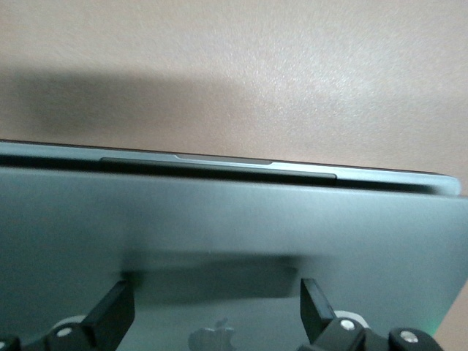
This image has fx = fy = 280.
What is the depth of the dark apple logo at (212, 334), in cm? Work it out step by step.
Real size: about 2.6 cm
Edge pixels: (189, 334), (232, 334)
Apparent size = 232 - 189 = 43 px
Distance = focal length * real size / apparent size = 280 * 2.6 / 43 = 16.9 cm
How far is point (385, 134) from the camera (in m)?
0.170
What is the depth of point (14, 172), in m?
0.128
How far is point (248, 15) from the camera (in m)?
0.144
